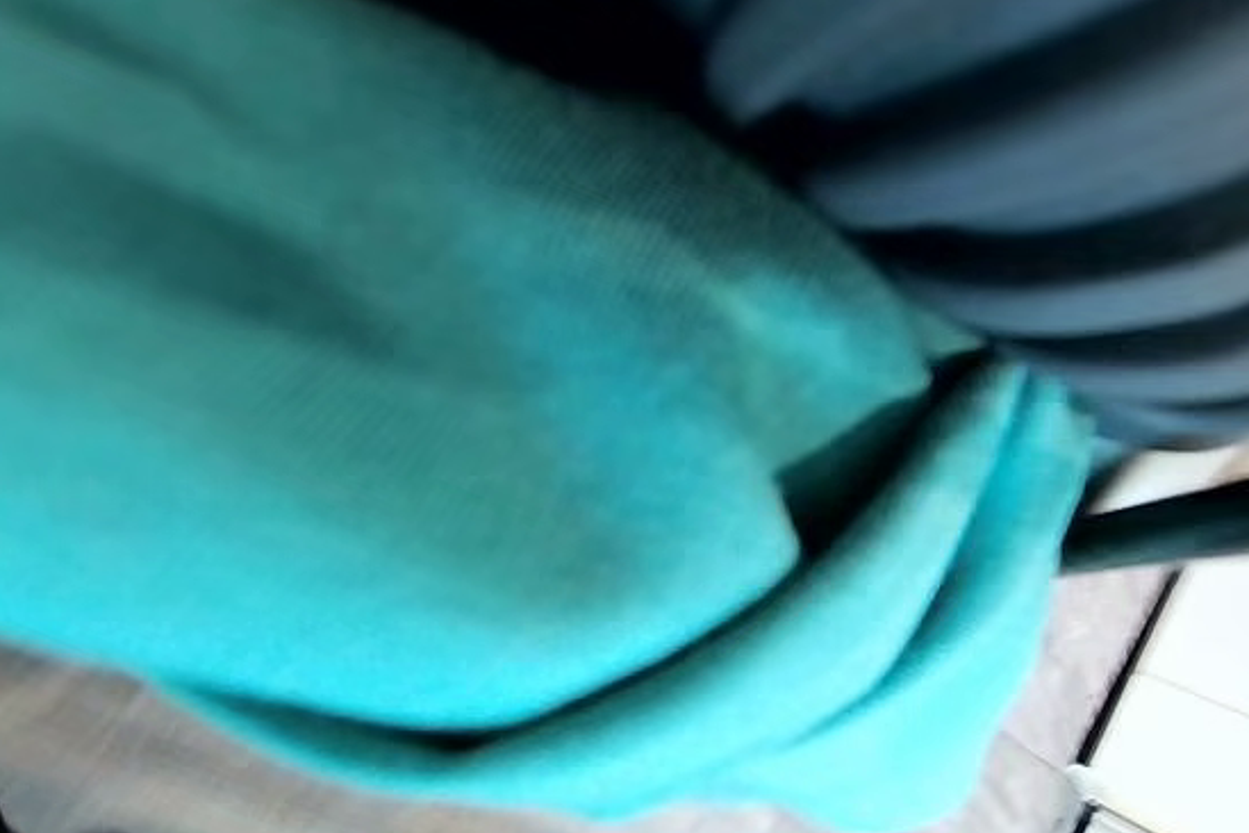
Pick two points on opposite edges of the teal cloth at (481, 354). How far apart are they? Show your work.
True size: about 6.9 cm
Edges: (320, 770), (583, 93)
Size in the image = sqrt((583 - 320)^2 + (770 - 93)^2) = 726 px
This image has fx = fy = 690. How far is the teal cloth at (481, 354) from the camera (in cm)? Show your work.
Depth = focal length * true size / size in the image = 690 * 6.9 / 726 = 6.6 cm
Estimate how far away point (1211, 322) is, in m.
0.07
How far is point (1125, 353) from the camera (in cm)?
7.6
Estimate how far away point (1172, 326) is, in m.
0.07
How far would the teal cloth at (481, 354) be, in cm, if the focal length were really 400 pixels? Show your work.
Depth = focal length * true size / size in the image = 400 * 6.9 / 726 = 3.8 cm
